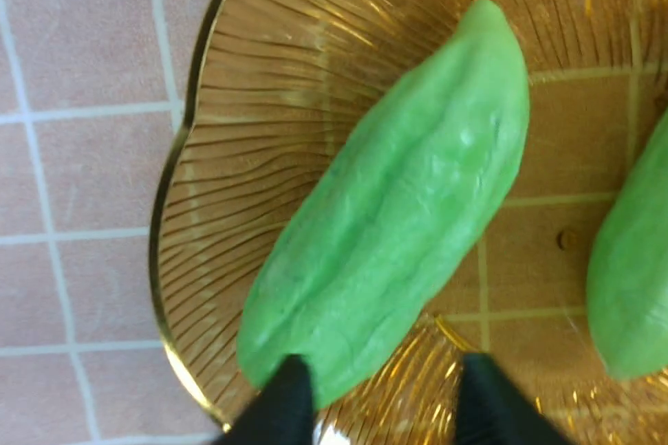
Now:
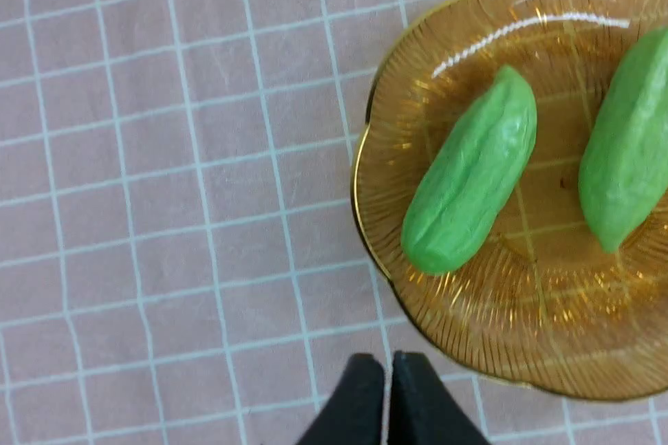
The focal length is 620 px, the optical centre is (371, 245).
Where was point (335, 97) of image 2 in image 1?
[149, 14]
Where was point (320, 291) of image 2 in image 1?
[123, 376]
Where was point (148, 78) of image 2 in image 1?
out of view
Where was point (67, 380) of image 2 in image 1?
out of view
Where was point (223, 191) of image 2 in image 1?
out of view
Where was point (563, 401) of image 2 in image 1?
out of view
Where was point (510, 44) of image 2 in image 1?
out of view
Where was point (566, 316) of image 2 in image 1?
out of view
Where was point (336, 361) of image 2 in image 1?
out of view
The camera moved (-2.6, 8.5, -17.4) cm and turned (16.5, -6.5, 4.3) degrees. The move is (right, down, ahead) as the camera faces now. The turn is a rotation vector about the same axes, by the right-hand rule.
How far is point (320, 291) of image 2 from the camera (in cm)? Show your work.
In image 1: (123, 376)
Lens distortion: small
Without the rotation = (123, 376) rotated by (-16.5, 6.5, -4.3) degrees = (197, 589)
Shift in y = 589 - 291 = 298 px
Pixels from centre = 589 - 245 = 344 px
Depth = (focal length × move down - pixels from centre × move ahead) / shift = (620 × 8.5 - 344 × (-17.4)) / 298 = (5270 - (-5985.6)) / 298 = 11255.6 / 298 = 37.8 cm
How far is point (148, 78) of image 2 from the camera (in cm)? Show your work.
In image 1: out of view, so can't triangulate
Estimated depth ≈ 39.5 cm
